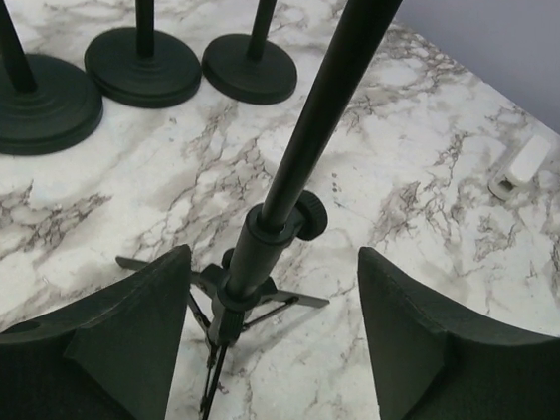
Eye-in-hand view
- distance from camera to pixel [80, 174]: 32 centimeters
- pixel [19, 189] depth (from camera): 30 centimeters
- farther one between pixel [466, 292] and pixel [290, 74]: Pixel [290, 74]
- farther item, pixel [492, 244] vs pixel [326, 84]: Pixel [492, 244]
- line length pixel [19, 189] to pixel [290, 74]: 29 centimeters
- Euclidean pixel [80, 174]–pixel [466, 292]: 35 centimeters
